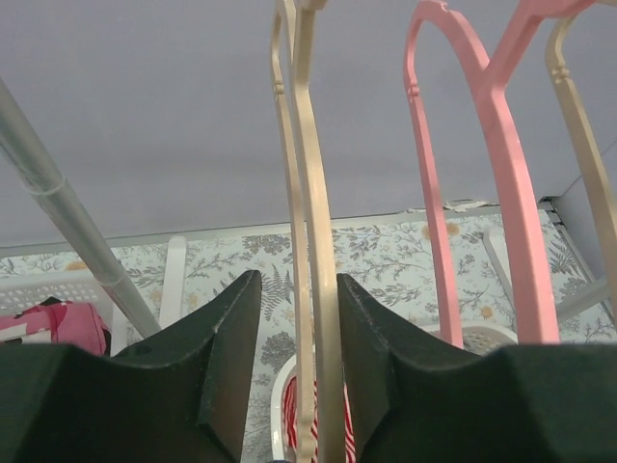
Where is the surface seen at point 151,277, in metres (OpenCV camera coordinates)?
(-0.241, 0.068, 0.608)

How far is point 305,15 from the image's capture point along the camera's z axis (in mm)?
148

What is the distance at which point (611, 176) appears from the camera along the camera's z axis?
66.6 cm

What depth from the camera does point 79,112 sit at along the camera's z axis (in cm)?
44.8

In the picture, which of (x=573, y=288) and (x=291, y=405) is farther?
(x=573, y=288)

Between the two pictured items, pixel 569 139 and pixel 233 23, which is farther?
pixel 569 139

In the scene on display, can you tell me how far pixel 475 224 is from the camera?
0.715m

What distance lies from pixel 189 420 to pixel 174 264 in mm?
577

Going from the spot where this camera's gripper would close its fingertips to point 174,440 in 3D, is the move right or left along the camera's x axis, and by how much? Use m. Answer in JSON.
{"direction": "left", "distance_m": 0.019}

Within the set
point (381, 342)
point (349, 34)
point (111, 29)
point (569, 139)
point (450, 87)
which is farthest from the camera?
point (569, 139)

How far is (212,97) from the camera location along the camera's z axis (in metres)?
0.459

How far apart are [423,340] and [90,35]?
1.447ft

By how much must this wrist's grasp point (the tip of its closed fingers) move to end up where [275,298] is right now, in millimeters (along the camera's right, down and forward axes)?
(-40, 83, 455)

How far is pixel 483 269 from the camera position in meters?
0.662

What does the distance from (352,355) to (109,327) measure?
50.8 cm

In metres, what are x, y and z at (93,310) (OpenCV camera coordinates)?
(-0.282, 0.102, 0.512)

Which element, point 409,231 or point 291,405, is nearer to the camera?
point 291,405

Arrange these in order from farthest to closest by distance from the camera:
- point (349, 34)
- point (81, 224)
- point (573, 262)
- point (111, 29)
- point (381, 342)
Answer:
point (573, 262), point (349, 34), point (111, 29), point (81, 224), point (381, 342)

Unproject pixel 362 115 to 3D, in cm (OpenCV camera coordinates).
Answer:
(8.6, -16.5, 52.1)

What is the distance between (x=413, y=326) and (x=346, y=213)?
0.625 m

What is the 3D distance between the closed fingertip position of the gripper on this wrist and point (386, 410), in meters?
0.089

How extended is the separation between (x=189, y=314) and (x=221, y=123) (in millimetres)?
436

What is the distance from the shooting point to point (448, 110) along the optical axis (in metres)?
0.539

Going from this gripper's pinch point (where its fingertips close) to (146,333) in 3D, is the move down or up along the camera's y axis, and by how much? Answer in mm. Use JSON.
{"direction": "down", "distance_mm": 97}

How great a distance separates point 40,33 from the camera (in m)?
0.370

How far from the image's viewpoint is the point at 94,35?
0.377 metres

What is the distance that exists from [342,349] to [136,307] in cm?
32.2
